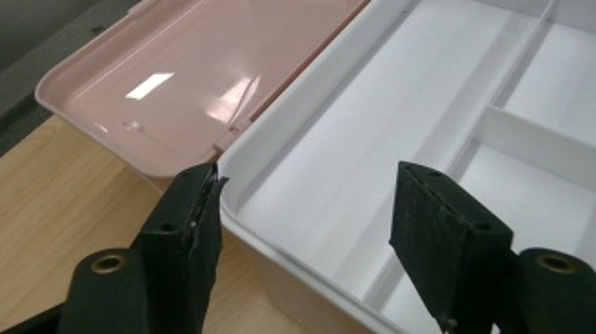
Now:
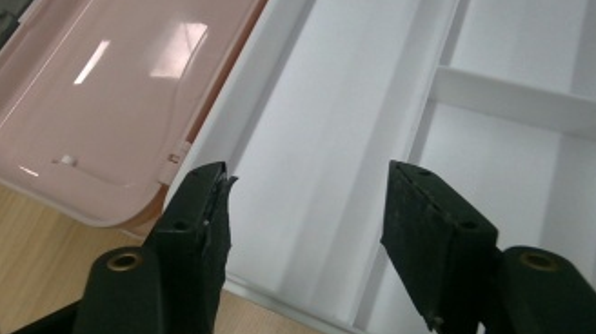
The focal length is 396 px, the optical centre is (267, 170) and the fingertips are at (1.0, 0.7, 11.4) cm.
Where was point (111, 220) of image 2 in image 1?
[163, 174]
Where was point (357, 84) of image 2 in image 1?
[408, 115]
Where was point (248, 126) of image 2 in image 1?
[298, 132]
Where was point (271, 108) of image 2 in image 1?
[323, 122]
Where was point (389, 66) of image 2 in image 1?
[442, 105]
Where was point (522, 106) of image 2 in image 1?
[563, 158]
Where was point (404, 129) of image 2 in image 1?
[445, 159]
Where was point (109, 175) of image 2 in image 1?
[168, 145]
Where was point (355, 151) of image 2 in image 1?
[394, 170]
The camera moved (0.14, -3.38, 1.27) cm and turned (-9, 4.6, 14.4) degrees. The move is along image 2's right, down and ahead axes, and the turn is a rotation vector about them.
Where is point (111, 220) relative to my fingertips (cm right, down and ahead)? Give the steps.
In image 1: (163, 174)
Lens distortion: small
With the camera's turn undone = (163, 174) rotated by (9, -4.6, -14.4) degrees = (124, 142)
Shift in y = 142 − 220 = -78 px
Pixels from centre = 142 − 170 = -28 px
Depth = (focal length × move down − pixels from centre × move ahead) ÷ shift = (396 × (-3.38) − (-28) × 1.27) ÷ (-78) = (-1338.48 − (-35.56)) ÷ (-78) = -1302.92 ÷ (-78) = 16.7 cm
Right of the camera = (x − centre x) × depth ÷ focal length = (111 − 267) × 16.7 ÷ 396 = -6.6 cm
Down from the camera = (y − centre y) × depth ÷ focal length = (220 − 170) × 16.7 ÷ 396 = 2.1 cm
Offset = (right, down, depth) − fingertips = (-6.6, 2.1, 16.7) − (1.0, 0.7, 11.4) = (-7.6, 1.4, 5.3) cm
Between the fingers? no
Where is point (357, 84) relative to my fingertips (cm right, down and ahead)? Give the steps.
In image 1: (408, 115)
Lens distortion: small
With the camera's turn undone = (408, 115) rotated by (9, -4.6, -14.4) degrees = (352, 22)
Shift in y = 22 − 84 = -62 px
Pixels from centre = 22 − 170 = -148 px
Depth = (focal length × move down − pixels from centre × move ahead) ÷ shift = (396 × (-3.38) − (-148) × 1.27) ÷ (-62) = (-1338.48 − (-187.96)) ÷ (-62) = -1150.52 ÷ (-62) = 18.6 cm
Right of the camera = (x − centre x) × depth ÷ focal length = (357 − 267) × 18.6 ÷ 396 = 4.2 cm
Down from the camera = (y − centre y) × depth ÷ focal length = (84 − 170) × 18.6 ÷ 396 = -4.0 cm
Offset = (right, down, depth) − fingertips = (4.2, -4.0, 18.6) − (1.0, 0.7, 11.4) = (3.2, -4.7, 7.2) cm
Between the fingers? no
